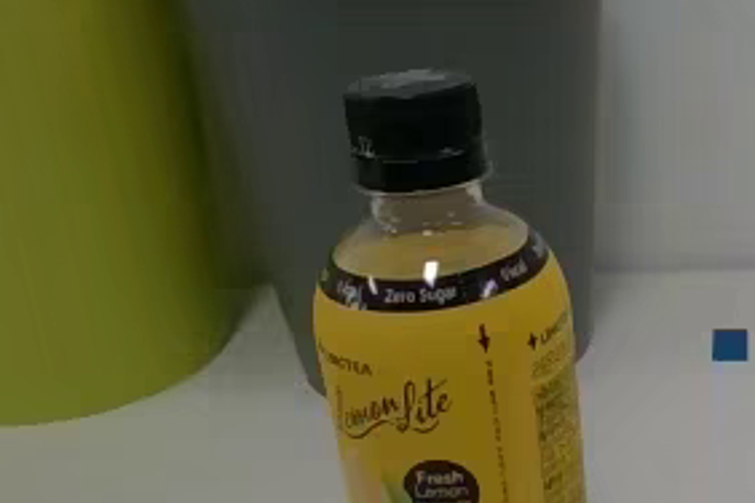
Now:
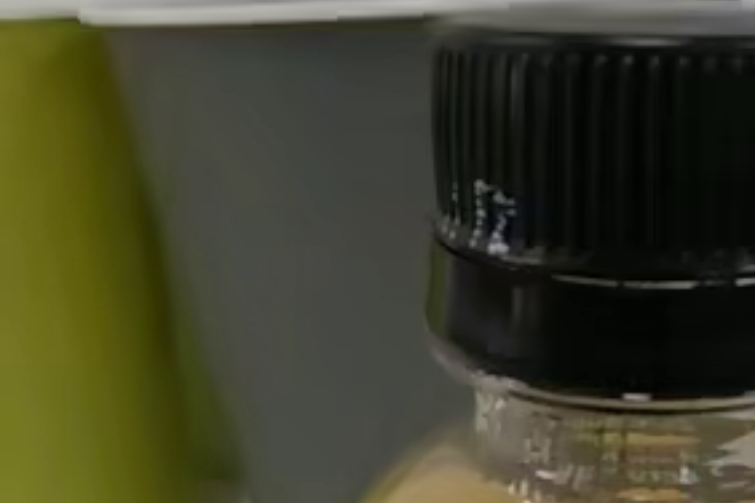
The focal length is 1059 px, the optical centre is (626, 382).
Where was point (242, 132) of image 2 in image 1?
[262, 3]
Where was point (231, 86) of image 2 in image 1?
out of view
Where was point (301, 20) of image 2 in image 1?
out of view
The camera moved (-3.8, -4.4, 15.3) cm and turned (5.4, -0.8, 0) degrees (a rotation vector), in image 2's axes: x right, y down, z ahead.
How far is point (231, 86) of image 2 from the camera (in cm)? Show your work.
Match in image 1: out of view, so can't triangulate
Estimated depth ≈ 25.9 cm
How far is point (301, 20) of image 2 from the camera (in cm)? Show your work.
Match in image 1: out of view, so can't triangulate
Estimated depth ≈ 24.5 cm
